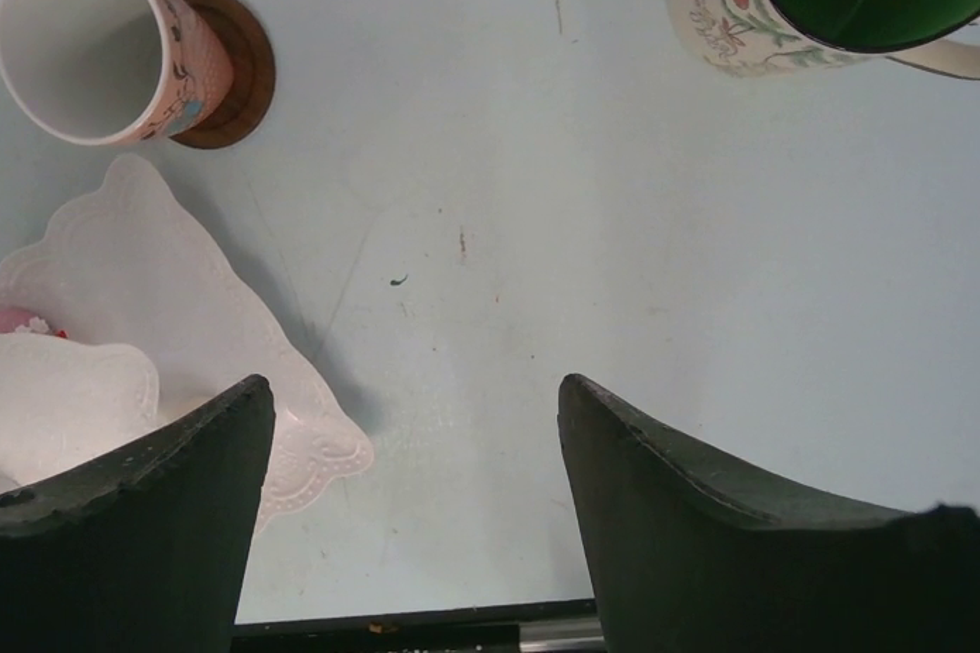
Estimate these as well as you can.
Question: How much more must the gripper move forward for its fingers to be level with the mug near (760, 24)? Tell me briefly.
Answer: The mug near (760, 24) is 16.4 cm ahead.

Question: My fingers vs the mug near (760, 24): how far apart, left to right? Tell me briefly.
Answer: Just about 14.0 cm to the right.

Question: What is the lateral distance, with direction, from the gripper tips to the coaster near (237, 116)? Tell me briefly.
Answer: 10.5 cm to the left to line up with the coaster near (237, 116).

Question: please estimate depth for the coaster near (237, 116)
Tell me briefly.
Answer: Looks like 36.1 cm.

